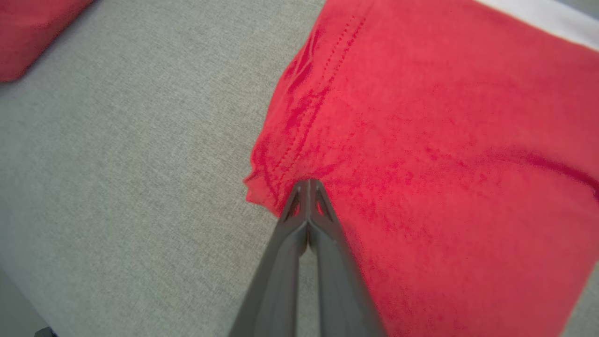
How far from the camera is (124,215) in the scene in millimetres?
152

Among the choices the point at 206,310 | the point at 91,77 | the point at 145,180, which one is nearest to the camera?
the point at 206,310

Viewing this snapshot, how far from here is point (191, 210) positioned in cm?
14.6

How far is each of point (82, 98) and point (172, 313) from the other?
177mm

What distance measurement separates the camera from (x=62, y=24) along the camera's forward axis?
7.47 inches

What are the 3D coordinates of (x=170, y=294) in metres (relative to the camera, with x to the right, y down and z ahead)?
(-0.079, 0.078, 0.139)

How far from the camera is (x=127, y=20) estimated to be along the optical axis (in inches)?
7.48

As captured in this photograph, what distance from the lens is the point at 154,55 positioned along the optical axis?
0.579 ft

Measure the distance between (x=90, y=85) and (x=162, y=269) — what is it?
0.16m

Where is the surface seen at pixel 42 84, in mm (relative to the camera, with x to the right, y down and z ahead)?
(-221, -71, 187)

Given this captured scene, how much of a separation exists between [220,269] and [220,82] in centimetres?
12.4

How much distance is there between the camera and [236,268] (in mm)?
135

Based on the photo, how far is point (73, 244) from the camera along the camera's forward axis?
0.16 metres

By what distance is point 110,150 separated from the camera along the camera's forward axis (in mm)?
163

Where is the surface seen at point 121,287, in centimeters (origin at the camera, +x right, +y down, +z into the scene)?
(-11.5, 7.8, 14.5)

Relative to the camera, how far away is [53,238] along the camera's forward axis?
6.32 inches

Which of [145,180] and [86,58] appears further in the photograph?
[86,58]

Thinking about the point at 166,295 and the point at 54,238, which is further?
the point at 54,238

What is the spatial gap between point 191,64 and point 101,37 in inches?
3.78

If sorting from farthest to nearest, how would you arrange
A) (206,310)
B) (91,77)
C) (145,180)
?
1. (91,77)
2. (145,180)
3. (206,310)

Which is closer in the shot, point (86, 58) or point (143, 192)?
point (143, 192)

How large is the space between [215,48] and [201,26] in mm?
27

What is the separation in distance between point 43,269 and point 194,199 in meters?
0.14
